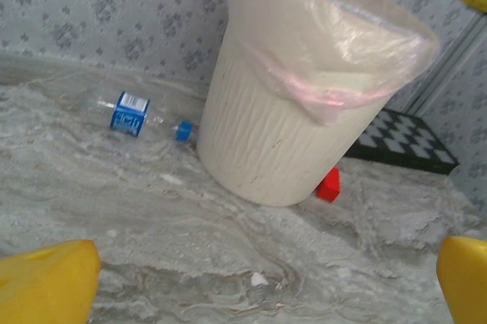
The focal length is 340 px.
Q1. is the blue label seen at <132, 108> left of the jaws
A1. yes

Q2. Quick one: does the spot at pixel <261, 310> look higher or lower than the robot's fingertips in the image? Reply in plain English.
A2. The spot at pixel <261, 310> is lower in the image.

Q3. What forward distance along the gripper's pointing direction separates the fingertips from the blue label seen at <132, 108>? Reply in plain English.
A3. Along the gripper's pointing direction, the blue label seen at <132, 108> lies ahead of the fingertips by 0.372 metres.

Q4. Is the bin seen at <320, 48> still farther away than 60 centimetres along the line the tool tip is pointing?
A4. no

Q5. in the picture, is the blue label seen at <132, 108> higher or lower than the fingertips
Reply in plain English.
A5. In the picture, the blue label seen at <132, 108> appears higher than the fingertips.

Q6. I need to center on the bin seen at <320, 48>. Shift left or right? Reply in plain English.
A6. Relative to my fingers, the bin seen at <320, 48> is on my right.

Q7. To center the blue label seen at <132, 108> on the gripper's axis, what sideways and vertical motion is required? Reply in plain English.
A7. The sideways and vertical offset from the gripper's axis to the blue label seen at <132, 108> is 0.188 metres to the left and 0.105 metres down.

